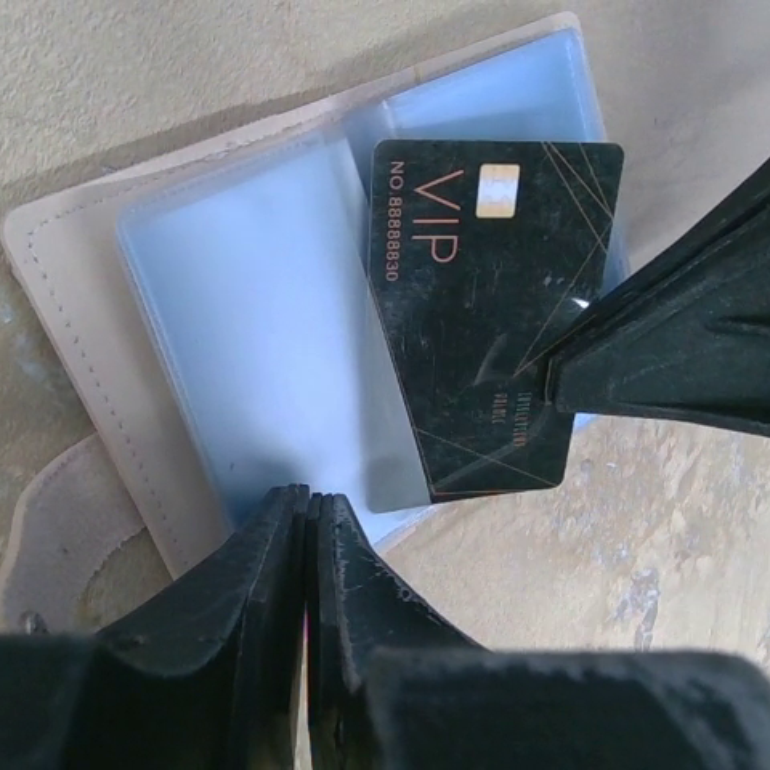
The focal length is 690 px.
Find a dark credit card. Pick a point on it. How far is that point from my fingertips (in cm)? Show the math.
Where the fingertips would meet: at (307, 504), depth ≈ 14.8 cm
Dark credit card: at (491, 209), depth ≈ 14.5 cm
Ahead = object depth - fingertip depth = 14.5 - 14.8 = -0.3 cm
Right of the fingertips ≈ 3.9 cm
Down from the fingertips ≈ -6.2 cm
Distance = √(ahead² + right² + down²) = √((-0.3)² + 3.9² + (-6.2)²) = 7.3 cm
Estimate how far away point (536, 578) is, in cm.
21.4
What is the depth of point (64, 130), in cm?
12.0
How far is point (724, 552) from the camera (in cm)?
28.7
